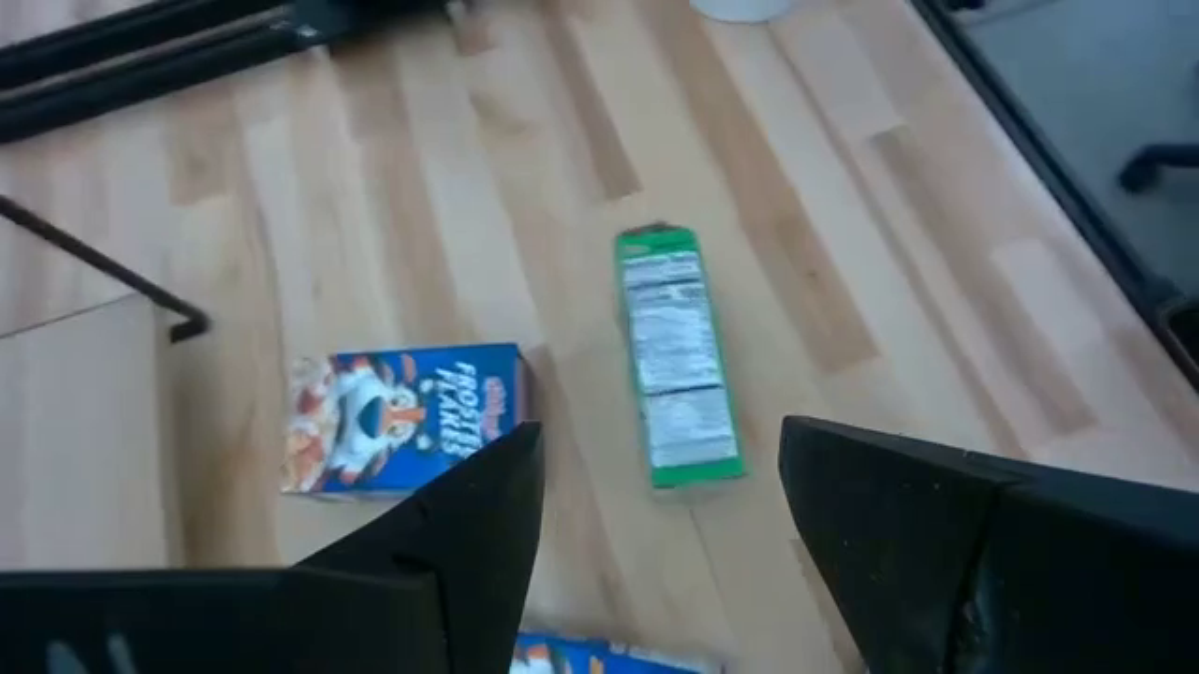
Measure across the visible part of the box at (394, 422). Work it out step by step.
True span: about 12.1 cm
Opposite edges: (288, 428), (523, 415)
Span in pixels = sqrt((523 - 288)^2 + (428 - 415)^2) = 235 px
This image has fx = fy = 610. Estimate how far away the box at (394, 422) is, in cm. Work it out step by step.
Distance = focal length * true span / span in pixels = 610 * 12.1 / 235 = 31.4 cm
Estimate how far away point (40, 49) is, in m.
0.453
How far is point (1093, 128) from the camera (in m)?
1.281
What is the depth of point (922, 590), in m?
0.065
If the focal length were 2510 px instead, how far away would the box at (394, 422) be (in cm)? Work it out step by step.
Distance = focal length * true span / span in pixels = 2510 * 12.1 / 235 = 129.2 cm
